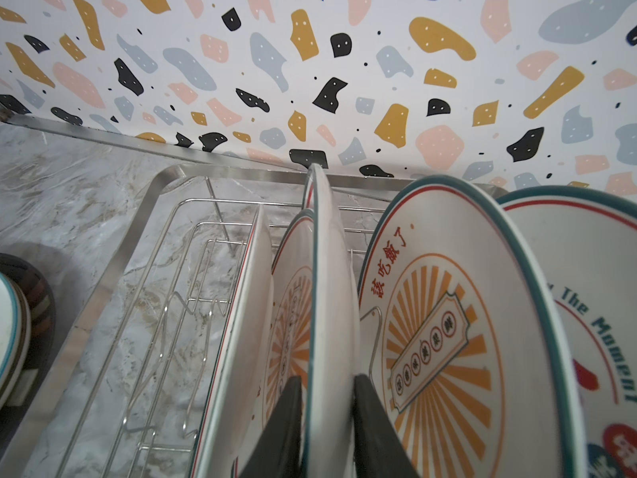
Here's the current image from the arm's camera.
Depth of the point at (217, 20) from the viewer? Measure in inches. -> Looks like 11.0 inches.
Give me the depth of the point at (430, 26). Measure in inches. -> Around 9.3 inches.
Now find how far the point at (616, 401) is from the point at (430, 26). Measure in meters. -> My estimate is 0.278 meters.
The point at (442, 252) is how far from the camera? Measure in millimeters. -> 137 millimeters.
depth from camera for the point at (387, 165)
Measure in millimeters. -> It's roughly 368 millimeters from the lens.
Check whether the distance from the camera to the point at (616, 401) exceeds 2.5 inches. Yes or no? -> yes
